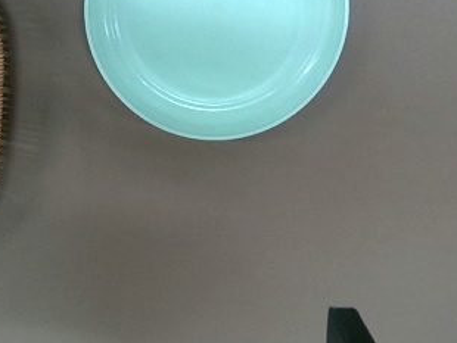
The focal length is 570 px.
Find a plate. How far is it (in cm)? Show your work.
Position in the image: (215, 2)
Edge pixels: (84, 8), (348, 8)
Span in pixels = 348 - 84 = 264 px
Real span ≈ 19.8 cm
Depth = focal length * real span / span in pixels = 570 * 19.8 / 264 = 42.8 cm
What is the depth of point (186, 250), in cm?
52.0
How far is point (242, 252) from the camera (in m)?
0.522
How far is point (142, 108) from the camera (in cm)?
45.1
